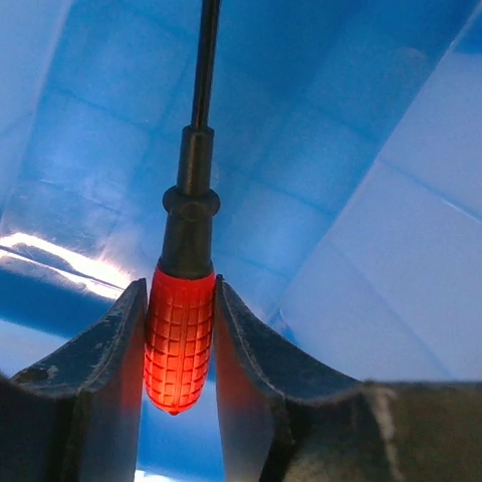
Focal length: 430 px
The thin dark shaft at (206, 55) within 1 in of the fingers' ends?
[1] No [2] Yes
1
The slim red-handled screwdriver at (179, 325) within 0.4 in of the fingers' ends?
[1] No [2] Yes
1
